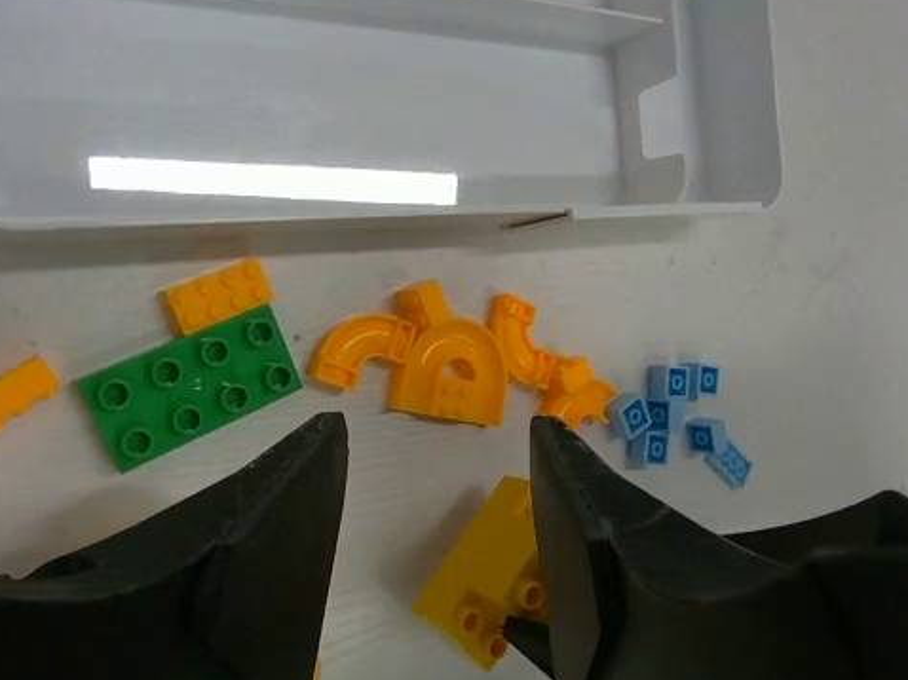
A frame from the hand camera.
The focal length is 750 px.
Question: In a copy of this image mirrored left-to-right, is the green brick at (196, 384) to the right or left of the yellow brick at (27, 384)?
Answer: left

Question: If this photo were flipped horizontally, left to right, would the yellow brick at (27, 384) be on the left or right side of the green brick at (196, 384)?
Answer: right

